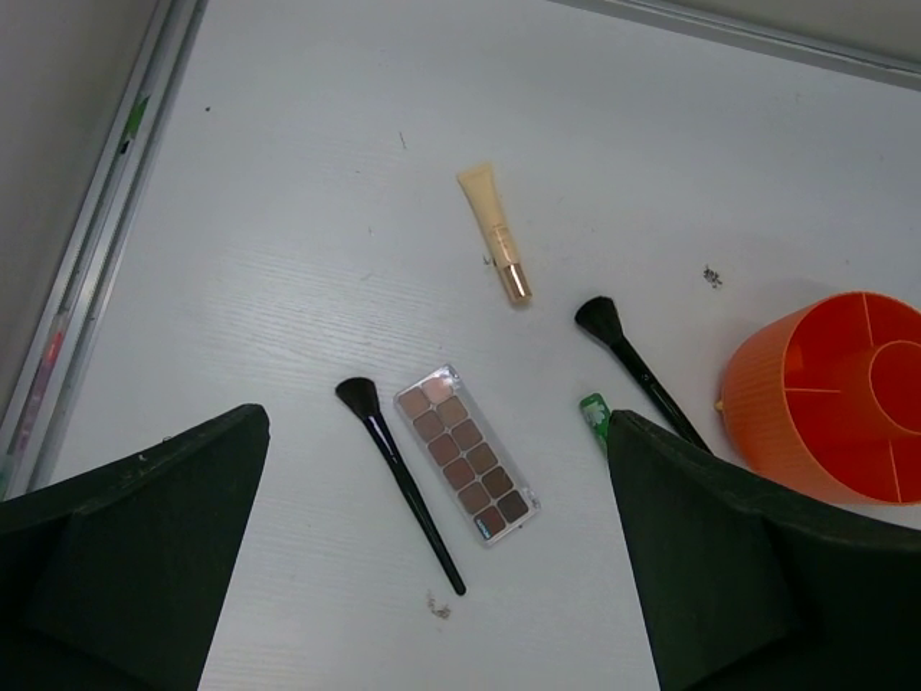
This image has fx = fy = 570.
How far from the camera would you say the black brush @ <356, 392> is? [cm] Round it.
About 42 cm from the camera.
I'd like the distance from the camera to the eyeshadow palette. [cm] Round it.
42 cm or so.
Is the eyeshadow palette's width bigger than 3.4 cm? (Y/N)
Y
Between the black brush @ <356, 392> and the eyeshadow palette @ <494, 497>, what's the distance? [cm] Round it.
I get 13 cm.
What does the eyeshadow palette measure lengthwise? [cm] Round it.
Estimated 13 cm.
